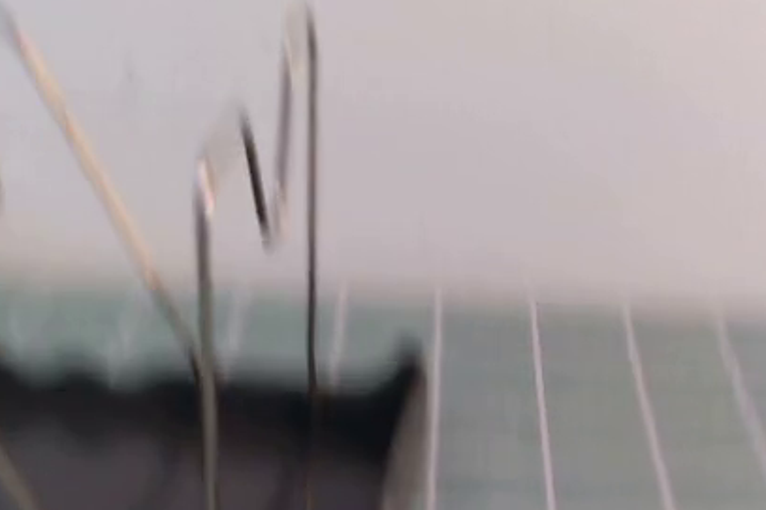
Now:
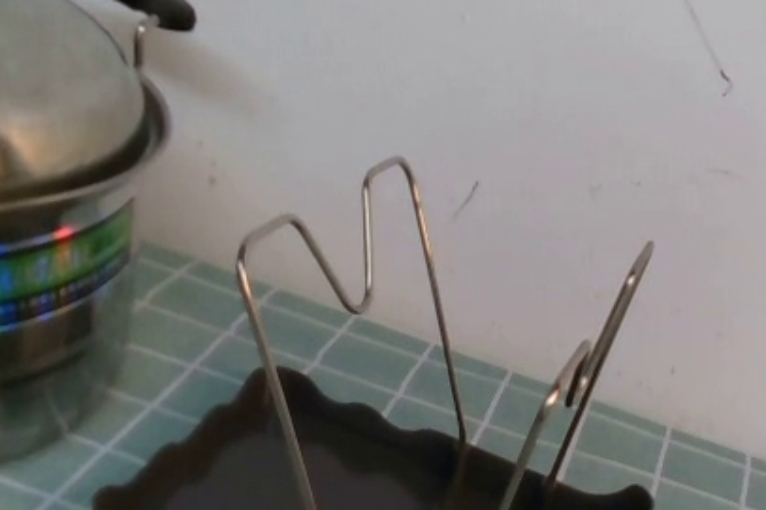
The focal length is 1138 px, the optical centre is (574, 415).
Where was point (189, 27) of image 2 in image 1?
out of view
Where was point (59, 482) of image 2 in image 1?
out of view
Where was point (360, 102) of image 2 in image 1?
out of view
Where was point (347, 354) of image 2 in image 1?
[50, 330]
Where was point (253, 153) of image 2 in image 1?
out of view
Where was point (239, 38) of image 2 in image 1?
out of view
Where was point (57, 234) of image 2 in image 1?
out of view
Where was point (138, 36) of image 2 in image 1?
out of view
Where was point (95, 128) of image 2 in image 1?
out of view
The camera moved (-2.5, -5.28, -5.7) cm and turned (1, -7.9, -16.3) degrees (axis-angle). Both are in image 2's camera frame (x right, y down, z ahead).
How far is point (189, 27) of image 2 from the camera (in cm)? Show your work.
In image 1: out of view, so can't triangulate
Depth ≈ 56.8 cm
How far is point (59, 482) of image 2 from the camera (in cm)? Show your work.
In image 1: out of view, so can't triangulate
Depth ≈ 47.3 cm
